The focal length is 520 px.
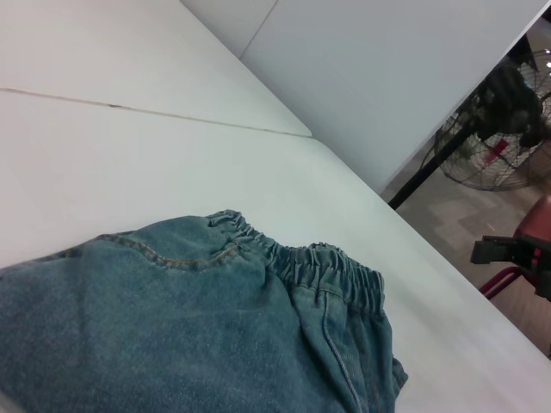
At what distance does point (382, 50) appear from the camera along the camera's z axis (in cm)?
93.8

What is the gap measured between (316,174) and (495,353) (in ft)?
1.090

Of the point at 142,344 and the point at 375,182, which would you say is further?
the point at 375,182

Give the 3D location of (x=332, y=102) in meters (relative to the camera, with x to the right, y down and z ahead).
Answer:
(0.119, -0.201, 0.991)

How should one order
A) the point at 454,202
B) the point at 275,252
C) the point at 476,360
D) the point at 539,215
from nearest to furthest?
1. the point at 275,252
2. the point at 476,360
3. the point at 539,215
4. the point at 454,202

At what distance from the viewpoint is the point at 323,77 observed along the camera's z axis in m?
0.990

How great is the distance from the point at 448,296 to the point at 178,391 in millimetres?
534

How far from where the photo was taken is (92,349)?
0.824ft

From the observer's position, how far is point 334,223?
658mm

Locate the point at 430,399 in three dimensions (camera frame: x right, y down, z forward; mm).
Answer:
(142, 169, 468)

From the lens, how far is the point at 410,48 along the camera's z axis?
36.27 inches

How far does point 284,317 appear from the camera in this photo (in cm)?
37.2

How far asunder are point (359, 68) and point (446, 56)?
0.149m

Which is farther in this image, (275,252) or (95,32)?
(95,32)

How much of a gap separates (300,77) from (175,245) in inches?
28.20

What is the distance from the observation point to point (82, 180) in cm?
39.8

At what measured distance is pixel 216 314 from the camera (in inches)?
13.02

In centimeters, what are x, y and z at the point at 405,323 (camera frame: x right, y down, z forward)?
(14.4, 12.2, 55.8)

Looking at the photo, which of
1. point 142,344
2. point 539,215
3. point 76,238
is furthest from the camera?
point 539,215

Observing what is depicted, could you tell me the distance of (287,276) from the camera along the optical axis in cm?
42.0

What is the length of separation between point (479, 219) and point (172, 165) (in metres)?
4.431

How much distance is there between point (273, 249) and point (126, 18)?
51.0cm

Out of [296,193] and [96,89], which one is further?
[296,193]
